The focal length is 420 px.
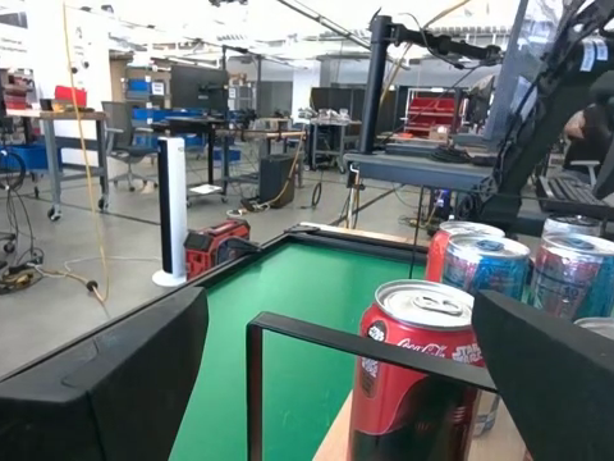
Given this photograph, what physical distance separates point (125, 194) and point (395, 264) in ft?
13.664

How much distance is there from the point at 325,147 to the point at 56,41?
2869 millimetres

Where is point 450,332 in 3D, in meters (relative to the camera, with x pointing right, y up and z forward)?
(0.064, -0.045, 0.184)

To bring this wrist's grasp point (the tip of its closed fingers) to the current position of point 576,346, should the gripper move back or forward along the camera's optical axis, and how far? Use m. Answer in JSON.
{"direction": "back", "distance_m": 0.036}

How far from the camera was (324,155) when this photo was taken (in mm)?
4881

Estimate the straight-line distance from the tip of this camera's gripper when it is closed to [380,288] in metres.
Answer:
0.111

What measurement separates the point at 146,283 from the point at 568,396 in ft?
8.089

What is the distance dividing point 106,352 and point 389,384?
150mm

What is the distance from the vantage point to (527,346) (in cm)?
8.6

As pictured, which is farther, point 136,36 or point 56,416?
point 136,36

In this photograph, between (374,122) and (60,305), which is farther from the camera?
(60,305)

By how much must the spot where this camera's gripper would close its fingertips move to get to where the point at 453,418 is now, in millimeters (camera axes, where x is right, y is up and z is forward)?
(60, -69, 85)

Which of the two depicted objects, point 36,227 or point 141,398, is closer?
point 141,398

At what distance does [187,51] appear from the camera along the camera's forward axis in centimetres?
476.0

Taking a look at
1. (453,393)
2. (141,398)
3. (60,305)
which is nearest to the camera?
(141,398)

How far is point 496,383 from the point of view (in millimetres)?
97

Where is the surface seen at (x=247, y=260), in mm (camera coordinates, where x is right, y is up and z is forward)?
(-103, -52, 719)

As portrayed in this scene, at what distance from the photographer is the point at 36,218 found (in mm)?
3400

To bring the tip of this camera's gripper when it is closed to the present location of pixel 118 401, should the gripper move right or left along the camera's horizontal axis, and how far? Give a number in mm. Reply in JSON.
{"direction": "left", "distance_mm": 39}

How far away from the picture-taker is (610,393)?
6.6 centimetres

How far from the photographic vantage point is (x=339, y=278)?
68.7 centimetres

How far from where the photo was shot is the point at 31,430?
4.6 cm

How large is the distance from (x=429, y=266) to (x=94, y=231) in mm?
3389

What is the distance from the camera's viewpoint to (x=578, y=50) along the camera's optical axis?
1.583 feet

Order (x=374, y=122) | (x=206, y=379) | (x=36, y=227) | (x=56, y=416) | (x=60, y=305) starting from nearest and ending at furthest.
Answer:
1. (x=56, y=416)
2. (x=206, y=379)
3. (x=374, y=122)
4. (x=60, y=305)
5. (x=36, y=227)

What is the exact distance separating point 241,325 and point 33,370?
0.473 meters

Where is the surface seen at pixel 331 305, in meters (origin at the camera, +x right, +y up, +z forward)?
(0.035, -0.107, 0.590)
